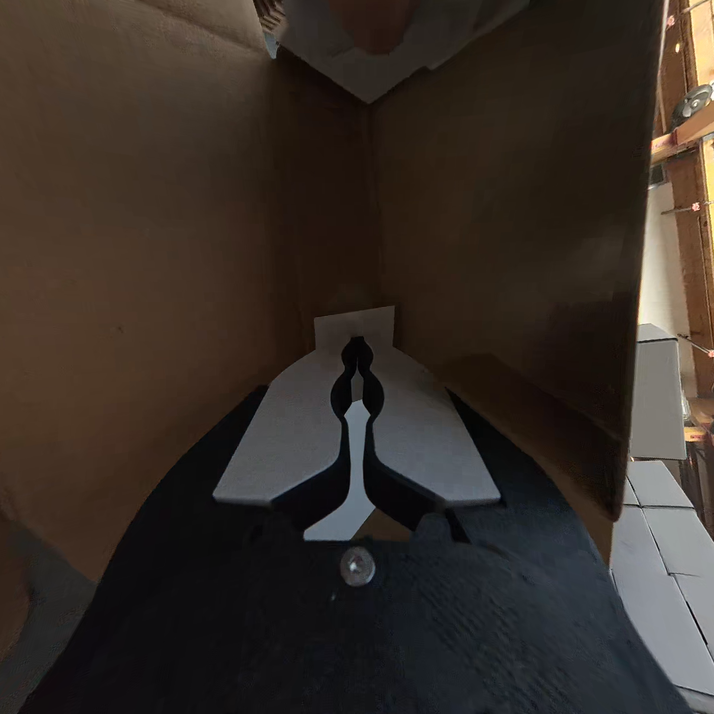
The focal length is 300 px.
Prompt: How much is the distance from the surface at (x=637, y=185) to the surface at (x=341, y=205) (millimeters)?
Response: The surface at (x=637, y=185) and the surface at (x=341, y=205) are 104 millimetres apart.

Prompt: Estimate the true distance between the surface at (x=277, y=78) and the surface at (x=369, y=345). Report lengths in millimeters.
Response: The direct distance between the surface at (x=277, y=78) and the surface at (x=369, y=345) works out to 106 millimetres.

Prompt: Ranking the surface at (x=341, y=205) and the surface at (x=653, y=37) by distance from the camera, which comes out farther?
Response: Of the pair the surface at (x=341, y=205) and the surface at (x=653, y=37), the one farther out is the surface at (x=341, y=205).

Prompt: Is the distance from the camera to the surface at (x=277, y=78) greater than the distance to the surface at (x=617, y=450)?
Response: Yes.

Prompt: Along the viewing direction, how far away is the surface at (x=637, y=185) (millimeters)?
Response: From the lens, the surface at (x=637, y=185) is about 77 millimetres away.

